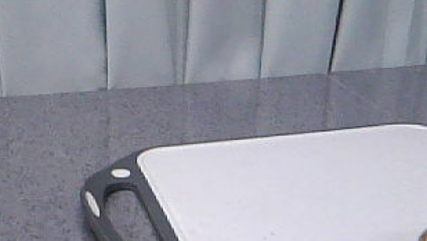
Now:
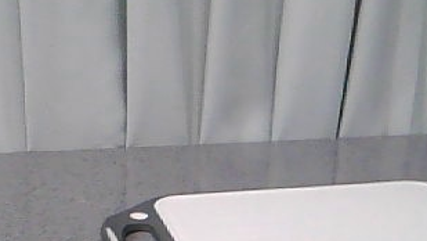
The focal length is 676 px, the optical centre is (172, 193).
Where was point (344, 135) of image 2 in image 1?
[337, 68]
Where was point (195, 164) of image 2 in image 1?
[180, 107]
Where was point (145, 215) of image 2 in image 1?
[128, 172]
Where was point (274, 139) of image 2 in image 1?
[263, 75]
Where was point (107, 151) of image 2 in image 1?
[87, 94]
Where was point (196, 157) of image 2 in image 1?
[182, 99]
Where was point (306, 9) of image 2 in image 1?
out of view
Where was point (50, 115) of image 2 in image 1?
[25, 57]
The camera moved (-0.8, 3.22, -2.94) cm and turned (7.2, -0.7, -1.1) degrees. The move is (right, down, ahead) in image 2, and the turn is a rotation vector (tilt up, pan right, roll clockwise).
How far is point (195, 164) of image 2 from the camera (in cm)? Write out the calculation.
Same point in image 1: (180, 107)
Lens distortion: small
With the camera's turn undone = (180, 107) rotated by (-7.2, 0.7, 1.1) degrees = (189, 193)
Shift in y = 193 − 164 = 29 px
Pixels from centre = 193 − 193 = 0 px
Depth = (focal length × move down − pixels from centre × move ahead) / shift = (676 × 3.22 − 0 × (-2.94)) / 29 = (2176.72 − 0) / 29 = 2176.72 / 29 = 75.1 cm
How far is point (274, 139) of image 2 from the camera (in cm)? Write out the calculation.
Same point in image 1: (263, 75)
Lens distortion: small
With the camera's turn undone = (263, 75) rotated by (-7.2, 0.7, 1.1) degrees = (272, 163)
Shift in y = 163 − 139 = 24 px
Pixels from centre = 163 − 193 = -30 px
Depth = (focal length × move down − pixels from centre × move ahead) / shift = (676 × 3.22 − (-30) × (-2.94)) / 24 = (2176.72 − 88.2) / 24 = 2088.52 / 24 = 87.0 cm
